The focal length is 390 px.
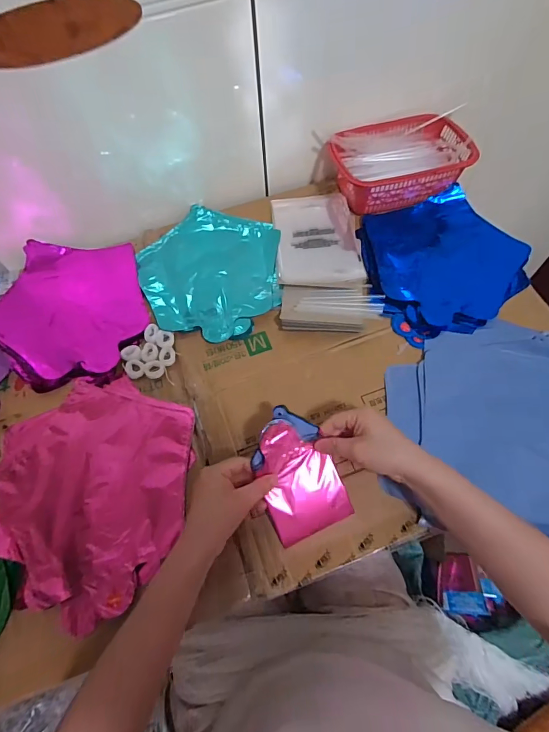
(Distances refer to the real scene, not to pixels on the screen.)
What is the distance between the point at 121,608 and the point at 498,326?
57.5 cm

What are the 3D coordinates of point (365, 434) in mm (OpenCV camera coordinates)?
(94, 71, 402)

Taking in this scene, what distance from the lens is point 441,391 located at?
497 mm

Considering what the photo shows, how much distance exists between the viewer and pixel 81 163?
0.56 m

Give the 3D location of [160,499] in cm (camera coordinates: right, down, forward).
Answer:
(-13.2, 15.5, 45.4)

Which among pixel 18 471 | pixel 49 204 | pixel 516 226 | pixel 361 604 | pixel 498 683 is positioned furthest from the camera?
pixel 516 226

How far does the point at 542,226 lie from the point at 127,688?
1474mm

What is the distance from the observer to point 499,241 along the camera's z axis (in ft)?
1.98

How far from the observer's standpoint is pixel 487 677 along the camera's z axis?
67.7cm

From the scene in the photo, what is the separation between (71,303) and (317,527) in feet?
1.54

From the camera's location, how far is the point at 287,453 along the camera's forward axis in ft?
1.43

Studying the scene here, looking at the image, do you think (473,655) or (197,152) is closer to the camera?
(197,152)

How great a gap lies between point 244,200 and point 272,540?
562 mm

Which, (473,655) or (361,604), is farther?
(473,655)

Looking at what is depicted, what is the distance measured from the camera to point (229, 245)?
62.5 centimetres

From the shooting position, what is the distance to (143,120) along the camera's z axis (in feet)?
1.82

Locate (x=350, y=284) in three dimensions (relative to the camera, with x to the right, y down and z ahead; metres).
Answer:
(0.111, -0.119, 0.570)

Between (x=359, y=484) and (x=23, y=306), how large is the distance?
0.55m

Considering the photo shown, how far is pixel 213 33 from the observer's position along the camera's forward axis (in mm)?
500

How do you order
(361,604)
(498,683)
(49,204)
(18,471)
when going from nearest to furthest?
1. (18,471)
2. (361,604)
3. (49,204)
4. (498,683)

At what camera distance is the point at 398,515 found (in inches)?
17.44

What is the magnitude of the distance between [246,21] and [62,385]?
523mm

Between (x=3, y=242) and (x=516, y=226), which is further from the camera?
(x=516, y=226)
